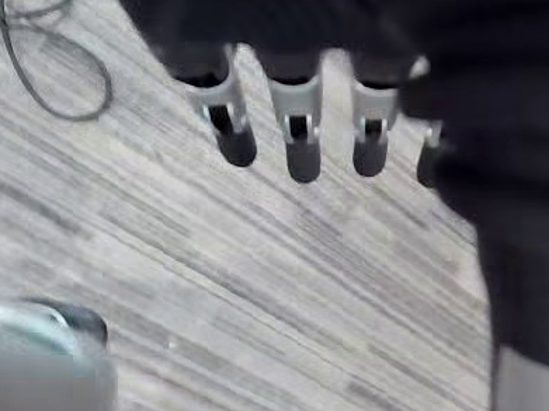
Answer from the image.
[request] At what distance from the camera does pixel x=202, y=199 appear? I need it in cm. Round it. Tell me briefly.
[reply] Close to 70 centimetres.
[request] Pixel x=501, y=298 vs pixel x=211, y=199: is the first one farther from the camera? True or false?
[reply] False.
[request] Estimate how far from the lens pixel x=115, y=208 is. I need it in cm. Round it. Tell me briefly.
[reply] 66 centimetres.
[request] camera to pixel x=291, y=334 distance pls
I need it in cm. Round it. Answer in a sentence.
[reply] The depth is 69 centimetres.
